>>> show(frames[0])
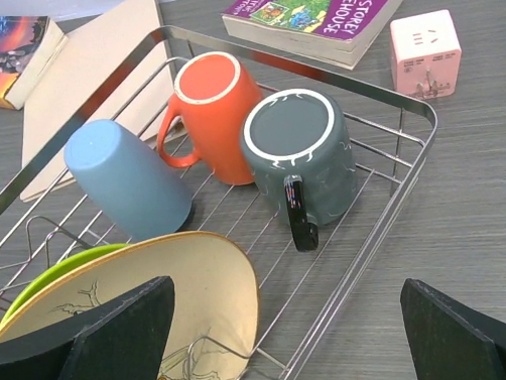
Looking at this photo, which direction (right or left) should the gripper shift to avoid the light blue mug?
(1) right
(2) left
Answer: 1
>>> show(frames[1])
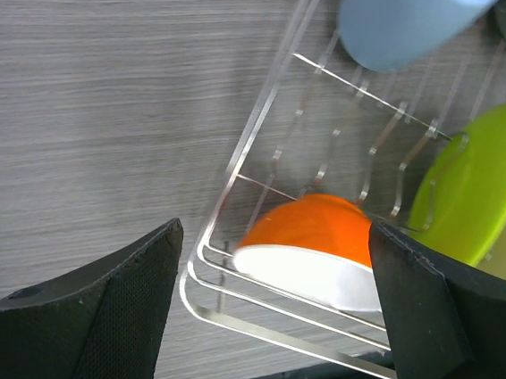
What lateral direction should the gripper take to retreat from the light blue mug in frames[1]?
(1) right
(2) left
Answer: 2
